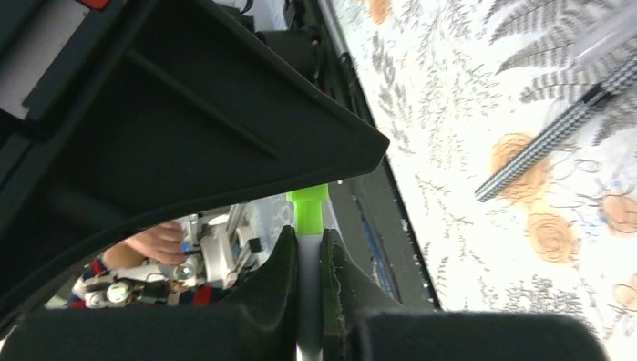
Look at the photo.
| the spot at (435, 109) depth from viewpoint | 27.5 centimetres |
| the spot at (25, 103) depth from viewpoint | 8.1 centimetres |
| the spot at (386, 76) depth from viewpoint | 32.0 centimetres |
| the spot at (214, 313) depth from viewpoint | 3.3 centimetres |
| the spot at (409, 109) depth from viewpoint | 30.1 centimetres |
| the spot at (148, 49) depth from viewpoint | 10.1 centimetres |
